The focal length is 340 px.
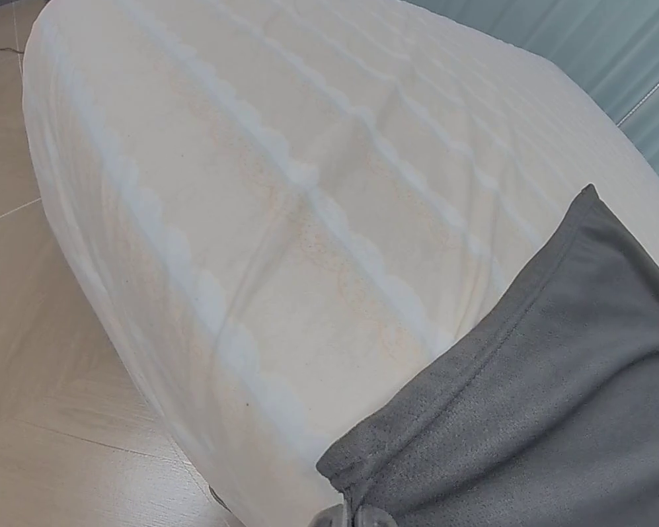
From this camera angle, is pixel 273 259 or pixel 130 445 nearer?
pixel 273 259

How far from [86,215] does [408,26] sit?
0.482 meters

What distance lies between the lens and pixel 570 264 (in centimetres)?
22.6

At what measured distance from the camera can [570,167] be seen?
37.0cm

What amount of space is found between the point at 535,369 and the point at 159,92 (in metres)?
0.266

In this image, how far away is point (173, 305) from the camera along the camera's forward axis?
14.5 cm

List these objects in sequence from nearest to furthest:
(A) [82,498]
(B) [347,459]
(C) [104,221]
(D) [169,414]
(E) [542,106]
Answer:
(B) [347,459]
(C) [104,221]
(D) [169,414]
(A) [82,498]
(E) [542,106]

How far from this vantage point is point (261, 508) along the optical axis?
13.6cm

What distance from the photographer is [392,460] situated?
0.110 metres

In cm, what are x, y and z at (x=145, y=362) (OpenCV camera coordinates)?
(-11.9, 5.8, 19.9)

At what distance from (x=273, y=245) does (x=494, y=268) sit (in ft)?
0.426

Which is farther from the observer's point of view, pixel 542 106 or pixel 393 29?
pixel 542 106

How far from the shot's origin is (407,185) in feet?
0.688

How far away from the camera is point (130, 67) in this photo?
204 mm

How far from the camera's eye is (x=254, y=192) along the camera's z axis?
0.169 metres

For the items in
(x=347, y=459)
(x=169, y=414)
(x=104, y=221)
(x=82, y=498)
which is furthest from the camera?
(x=82, y=498)

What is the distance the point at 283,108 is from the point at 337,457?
200mm

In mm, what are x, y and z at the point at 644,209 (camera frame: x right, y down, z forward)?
(541, -124, 466)

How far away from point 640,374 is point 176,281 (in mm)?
304

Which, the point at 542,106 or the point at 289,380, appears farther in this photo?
the point at 542,106

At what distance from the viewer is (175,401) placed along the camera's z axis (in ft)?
0.580

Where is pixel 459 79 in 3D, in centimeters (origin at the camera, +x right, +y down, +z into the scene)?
(14.9, -22.6, 38.1)

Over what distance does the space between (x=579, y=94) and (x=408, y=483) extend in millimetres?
1266
